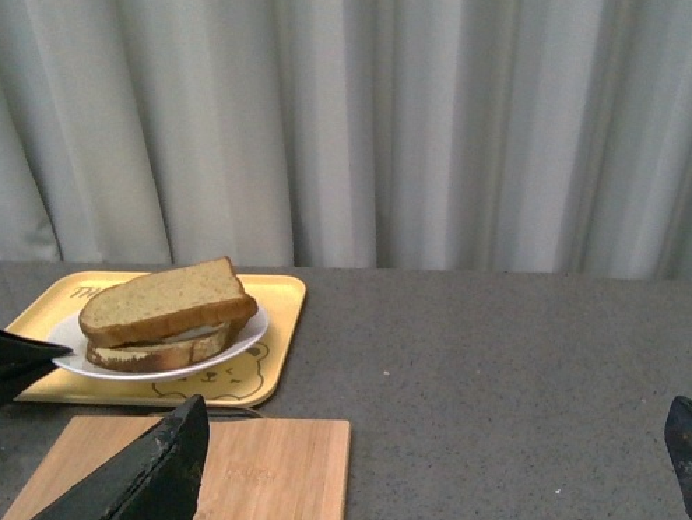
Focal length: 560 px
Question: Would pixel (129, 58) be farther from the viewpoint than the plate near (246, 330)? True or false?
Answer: True

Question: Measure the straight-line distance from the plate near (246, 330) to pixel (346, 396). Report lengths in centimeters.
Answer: 12 centimeters

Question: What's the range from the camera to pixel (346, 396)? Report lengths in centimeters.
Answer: 51 centimeters

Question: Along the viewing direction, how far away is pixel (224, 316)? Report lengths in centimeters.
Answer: 51 centimeters

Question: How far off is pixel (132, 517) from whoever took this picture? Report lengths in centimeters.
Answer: 8 centimeters

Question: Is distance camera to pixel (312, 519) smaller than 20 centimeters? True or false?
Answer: False

